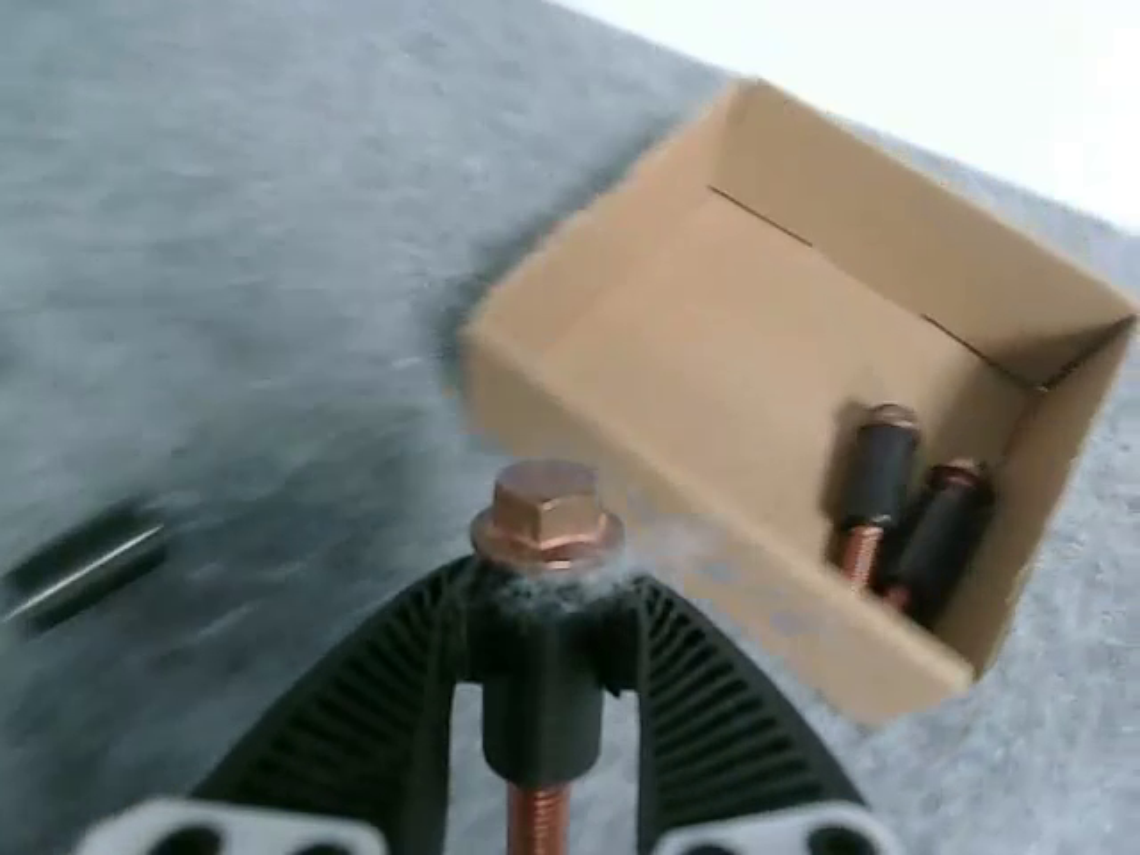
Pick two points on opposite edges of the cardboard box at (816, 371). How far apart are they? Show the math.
Physical size ≈ 15.7 cm
Edges: (596, 200), (1037, 543)
Apparent size = √((1037 − 596)² + (543 − 200)²) = 559 px
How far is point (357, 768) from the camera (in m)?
0.079
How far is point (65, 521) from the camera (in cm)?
22.0
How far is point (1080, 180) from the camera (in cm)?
34.8
